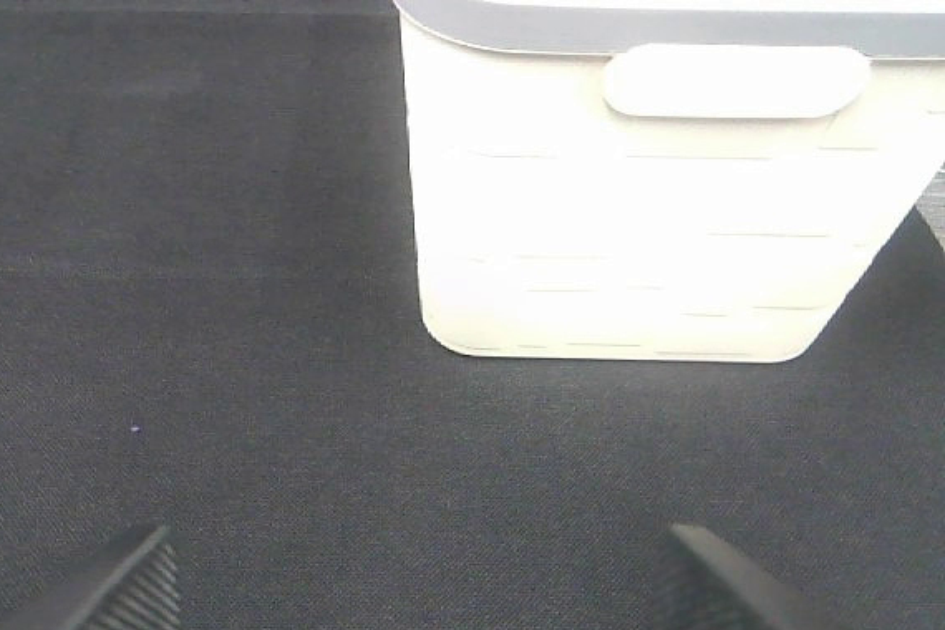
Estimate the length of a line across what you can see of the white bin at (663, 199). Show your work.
True size ≈ 21.0 cm
Edges: (411, 181), (929, 181)
Size in the image = 929 - 411 = 518 px
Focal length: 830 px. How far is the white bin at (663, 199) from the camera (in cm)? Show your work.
Distance = focal length × true size / size in the image = 830 × 21.0 / 518 = 33.6 cm
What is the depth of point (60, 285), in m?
0.486
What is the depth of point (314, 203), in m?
0.532
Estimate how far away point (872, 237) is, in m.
0.365
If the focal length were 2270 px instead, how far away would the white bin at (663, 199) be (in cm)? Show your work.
Distance = focal length × true size / size in the image = 2270 × 21.0 / 518 = 92.0 cm
